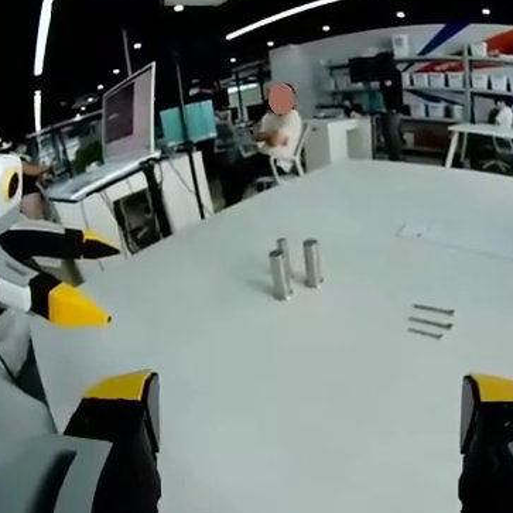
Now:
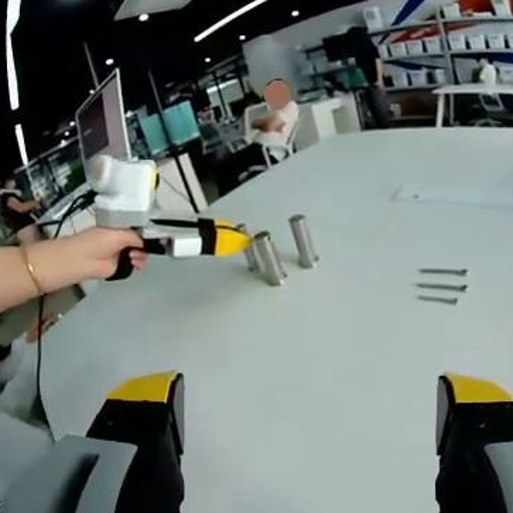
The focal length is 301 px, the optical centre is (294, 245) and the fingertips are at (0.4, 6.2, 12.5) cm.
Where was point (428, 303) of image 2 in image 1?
[416, 336]
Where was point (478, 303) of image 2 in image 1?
[462, 341]
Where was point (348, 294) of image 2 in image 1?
[347, 318]
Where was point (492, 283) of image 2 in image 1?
[478, 325]
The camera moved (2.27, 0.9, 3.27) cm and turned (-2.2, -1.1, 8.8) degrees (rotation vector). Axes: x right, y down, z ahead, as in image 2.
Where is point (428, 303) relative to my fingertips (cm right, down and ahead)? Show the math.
In image 1: (416, 336)
Lens distortion: too large to triangulate
Depth by eye ≈ 26.4 cm
Right of the camera ≈ 12.7 cm
Down from the camera ≈ 5.5 cm
Offset = (right, down, depth) - fingertips = (12.7, 5.5, 26.4) - (0.4, 6.2, 12.5) = (12.3, -0.7, 13.9) cm
Between the fingers? no
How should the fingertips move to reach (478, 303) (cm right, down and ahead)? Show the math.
In image 1: (462, 341)
Lens distortion: too large to triangulate
Depth by eye ≈ 24.1 cm
Right of the camera ≈ 17.2 cm
Down from the camera ≈ 5.4 cm
Offset = (right, down, depth) - fingertips = (17.2, 5.4, 24.1) - (0.4, 6.2, 12.5) = (16.8, -0.8, 11.6) cm
Between the fingers? no
